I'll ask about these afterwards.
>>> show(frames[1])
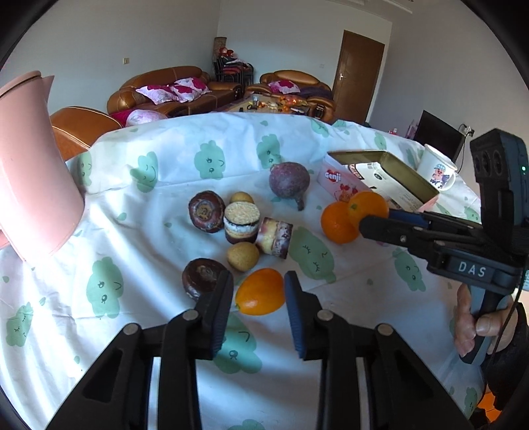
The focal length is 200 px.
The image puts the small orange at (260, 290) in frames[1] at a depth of 13.5 cm.
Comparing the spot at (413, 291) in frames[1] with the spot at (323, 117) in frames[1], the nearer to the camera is the spot at (413, 291) in frames[1].
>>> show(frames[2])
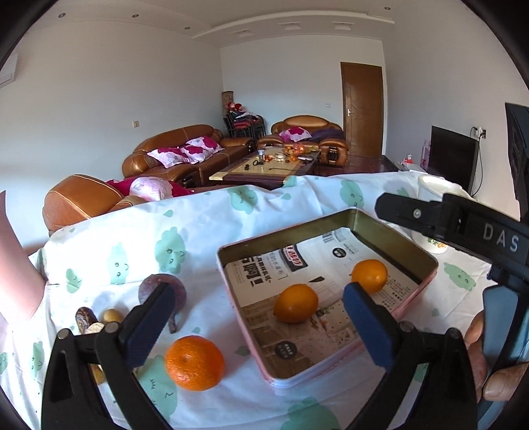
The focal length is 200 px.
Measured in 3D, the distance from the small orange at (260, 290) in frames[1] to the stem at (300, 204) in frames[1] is 13.6 cm.
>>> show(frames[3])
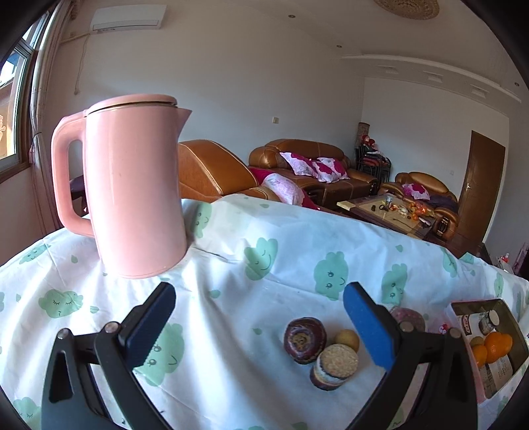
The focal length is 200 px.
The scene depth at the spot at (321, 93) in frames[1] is 287.8 cm.
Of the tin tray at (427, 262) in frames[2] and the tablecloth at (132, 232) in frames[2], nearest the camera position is the tin tray.
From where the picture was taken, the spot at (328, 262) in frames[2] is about 23.7 cm away.
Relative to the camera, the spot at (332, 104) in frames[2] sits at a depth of 336.9 cm.
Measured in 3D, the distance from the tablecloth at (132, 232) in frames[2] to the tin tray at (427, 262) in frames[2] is 37.9 cm.
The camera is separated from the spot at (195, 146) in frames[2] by 251.1 cm.
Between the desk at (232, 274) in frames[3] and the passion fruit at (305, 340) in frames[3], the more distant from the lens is the desk.
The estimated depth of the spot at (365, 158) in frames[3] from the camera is 342.7 cm.
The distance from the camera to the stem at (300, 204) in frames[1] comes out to 24.0 cm.
